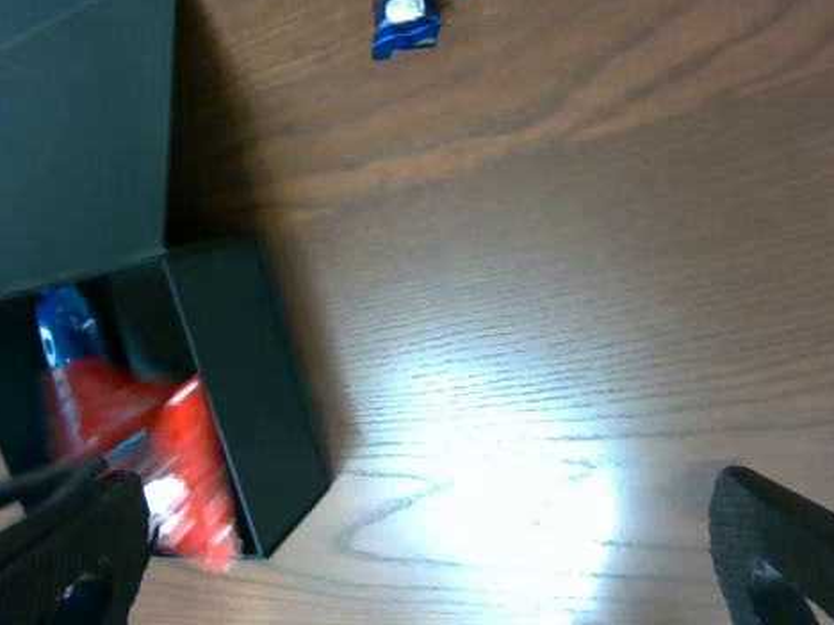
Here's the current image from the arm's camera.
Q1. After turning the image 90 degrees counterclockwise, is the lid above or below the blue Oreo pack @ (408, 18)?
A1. below

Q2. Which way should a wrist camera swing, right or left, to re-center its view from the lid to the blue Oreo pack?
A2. right

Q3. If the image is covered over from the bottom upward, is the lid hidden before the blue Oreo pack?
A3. yes

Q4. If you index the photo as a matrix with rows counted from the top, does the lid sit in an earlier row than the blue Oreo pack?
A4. no

